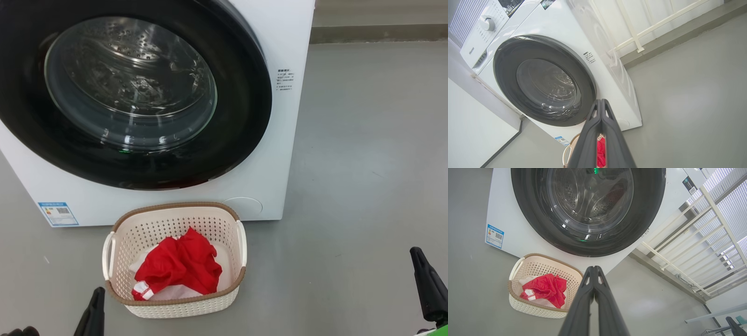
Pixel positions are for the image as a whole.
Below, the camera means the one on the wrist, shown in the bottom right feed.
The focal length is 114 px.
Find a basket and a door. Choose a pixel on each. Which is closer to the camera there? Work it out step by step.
Basket: pixel (536, 309), depth: about 36.8 cm
Door: pixel (588, 203), depth: about 44.8 cm
Comparison: 36.8 < 44.8
Closer to the camera: basket
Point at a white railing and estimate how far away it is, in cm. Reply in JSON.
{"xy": [693, 245], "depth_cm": 150.6}
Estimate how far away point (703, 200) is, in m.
1.252
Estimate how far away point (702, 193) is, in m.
1.195
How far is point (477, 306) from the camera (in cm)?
35.2
